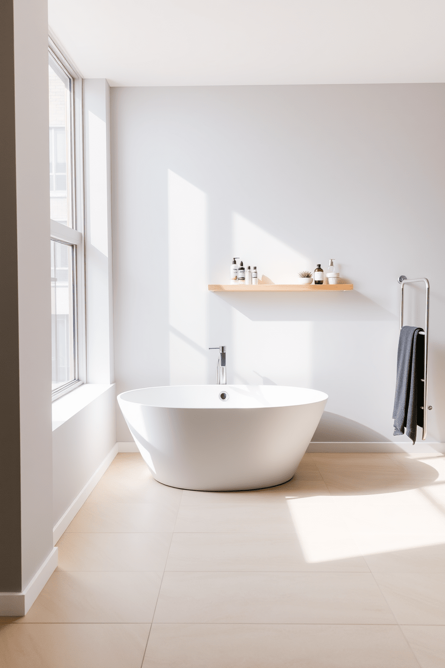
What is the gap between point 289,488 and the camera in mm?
3139

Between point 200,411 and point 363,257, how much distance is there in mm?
1837

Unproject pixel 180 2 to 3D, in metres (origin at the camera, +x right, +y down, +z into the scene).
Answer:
(-0.23, -1.76, 2.72)

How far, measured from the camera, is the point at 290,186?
3.82m

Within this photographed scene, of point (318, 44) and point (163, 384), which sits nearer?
point (318, 44)

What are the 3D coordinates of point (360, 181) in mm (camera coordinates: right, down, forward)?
(1025, -1131, 3811)

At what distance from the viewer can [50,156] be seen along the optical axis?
323 cm

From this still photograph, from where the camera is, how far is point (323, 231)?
12.6ft

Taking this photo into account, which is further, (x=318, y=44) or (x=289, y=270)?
(x=289, y=270)

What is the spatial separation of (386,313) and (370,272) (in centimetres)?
33

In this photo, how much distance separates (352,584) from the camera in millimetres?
2062

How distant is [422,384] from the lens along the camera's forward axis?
3.42m

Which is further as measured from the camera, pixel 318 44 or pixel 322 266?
pixel 322 266

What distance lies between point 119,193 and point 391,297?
2.19 meters

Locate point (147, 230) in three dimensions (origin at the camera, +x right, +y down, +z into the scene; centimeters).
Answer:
(-56, -78, 388)

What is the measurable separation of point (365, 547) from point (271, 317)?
189 centimetres

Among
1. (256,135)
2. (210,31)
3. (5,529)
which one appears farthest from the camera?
(256,135)

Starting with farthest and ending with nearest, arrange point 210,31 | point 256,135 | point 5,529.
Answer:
point 256,135, point 210,31, point 5,529

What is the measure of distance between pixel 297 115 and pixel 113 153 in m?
1.40

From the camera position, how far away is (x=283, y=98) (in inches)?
149

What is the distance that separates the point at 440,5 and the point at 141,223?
7.56 feet

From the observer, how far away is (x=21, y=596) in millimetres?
1842

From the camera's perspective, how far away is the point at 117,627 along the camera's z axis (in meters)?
1.79
